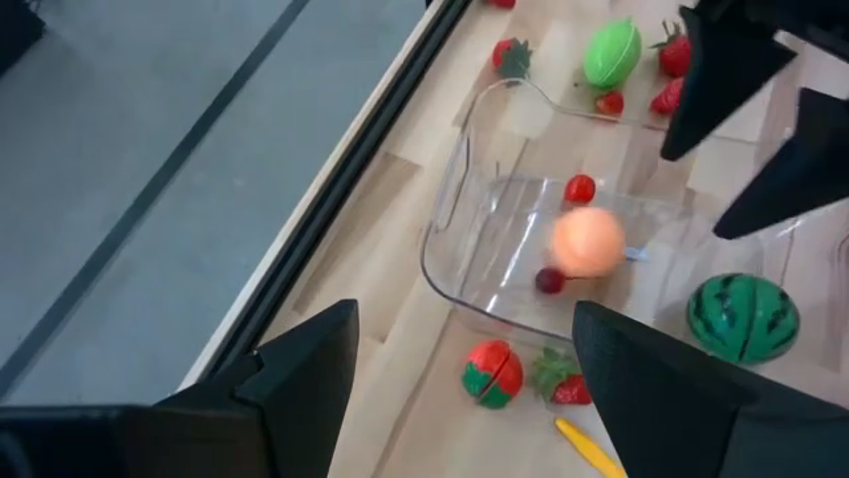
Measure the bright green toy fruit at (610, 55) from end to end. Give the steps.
Real span ≈ 6.3 cm
Edge pixels: (586, 80), (637, 29)
Apparent span = sqrt((637 - 586)^2 + (80 - 29)^2) = 72 px
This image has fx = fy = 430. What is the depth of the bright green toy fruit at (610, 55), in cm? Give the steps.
Distance from the camera = focal length * real span / apparent span = 430 * 6.3 / 72 = 37.6 cm
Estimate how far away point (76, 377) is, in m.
1.289
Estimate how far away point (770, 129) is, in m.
0.382
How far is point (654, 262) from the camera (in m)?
0.348
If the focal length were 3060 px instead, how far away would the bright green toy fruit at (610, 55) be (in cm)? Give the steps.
Distance from the camera = focal length * real span / apparent span = 3060 * 6.3 / 72 = 267.8 cm
